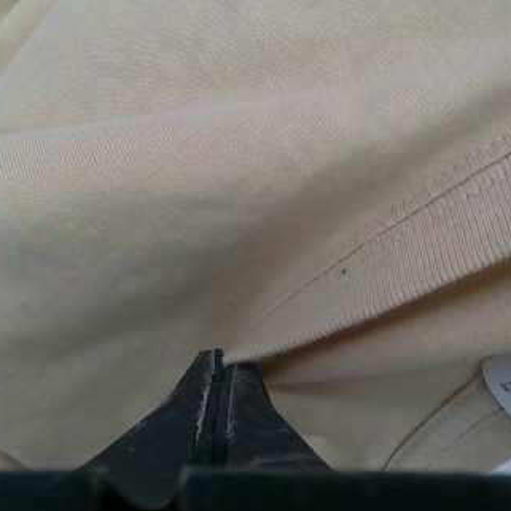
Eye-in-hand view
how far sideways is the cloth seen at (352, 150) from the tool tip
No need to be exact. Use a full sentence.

Seen from the wrist camera, the cloth seen at (352, 150) is offset from the fingertips by 1 inch to the right.

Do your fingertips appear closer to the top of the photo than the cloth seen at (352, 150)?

No.

